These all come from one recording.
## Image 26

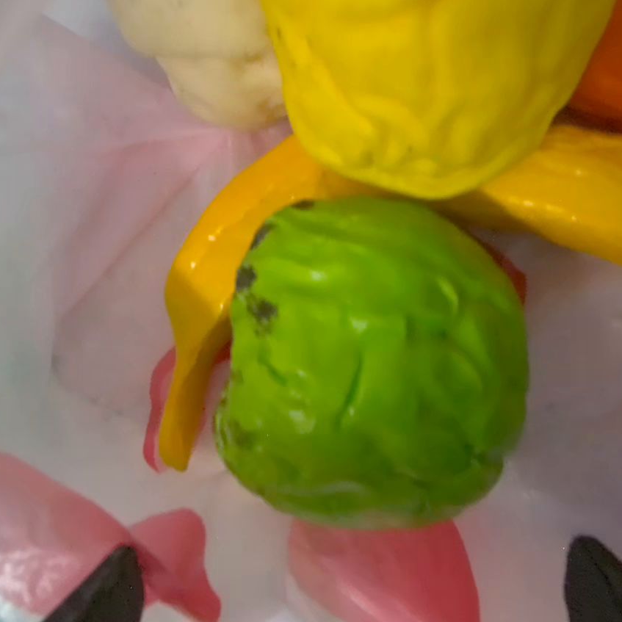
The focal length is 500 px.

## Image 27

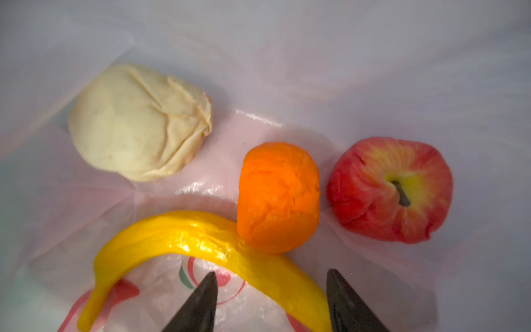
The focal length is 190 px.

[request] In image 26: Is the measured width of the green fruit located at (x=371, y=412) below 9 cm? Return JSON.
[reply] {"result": true}
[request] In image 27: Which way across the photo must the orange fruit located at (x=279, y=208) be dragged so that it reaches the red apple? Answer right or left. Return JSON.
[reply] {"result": "right"}
